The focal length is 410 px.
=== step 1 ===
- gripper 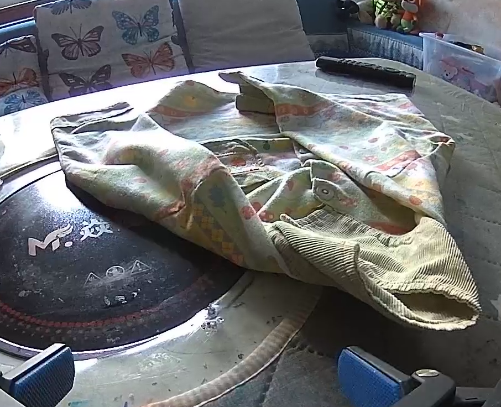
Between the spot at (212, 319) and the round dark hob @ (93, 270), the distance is 3.5 inches.
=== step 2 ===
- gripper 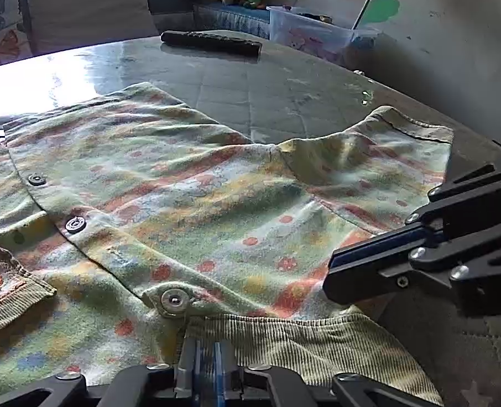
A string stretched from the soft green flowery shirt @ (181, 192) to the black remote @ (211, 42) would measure 17.7 inches.
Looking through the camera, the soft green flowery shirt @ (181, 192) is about 10.7 inches away.
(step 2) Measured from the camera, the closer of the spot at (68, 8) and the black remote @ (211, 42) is the black remote @ (211, 42).
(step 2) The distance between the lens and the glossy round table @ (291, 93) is 19.7 inches.
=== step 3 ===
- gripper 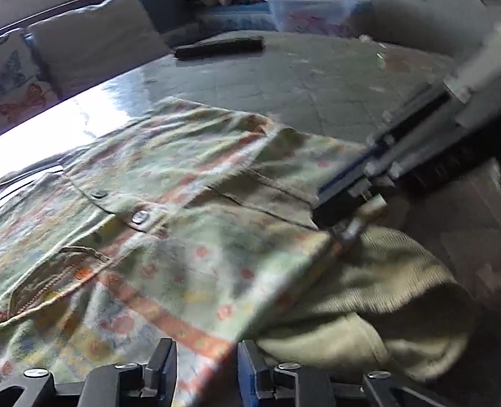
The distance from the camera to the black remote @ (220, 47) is 27.7 inches.
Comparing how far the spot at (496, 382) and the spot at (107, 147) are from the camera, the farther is the spot at (107, 147).
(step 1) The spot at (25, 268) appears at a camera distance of 9.7 inches.
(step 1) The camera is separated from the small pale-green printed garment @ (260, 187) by 11.9 inches.
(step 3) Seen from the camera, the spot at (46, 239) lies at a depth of 12.0 inches.
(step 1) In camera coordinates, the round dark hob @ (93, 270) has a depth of 9.8 inches.
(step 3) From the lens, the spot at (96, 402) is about 3.1 inches away.
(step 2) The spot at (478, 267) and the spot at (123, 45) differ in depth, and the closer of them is the spot at (478, 267).
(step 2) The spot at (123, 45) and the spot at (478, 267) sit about 24.4 inches from each other.
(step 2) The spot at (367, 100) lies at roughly 21.1 inches from the camera.
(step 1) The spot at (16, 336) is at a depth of 7.8 inches.
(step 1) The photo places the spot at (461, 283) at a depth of 7.1 inches.
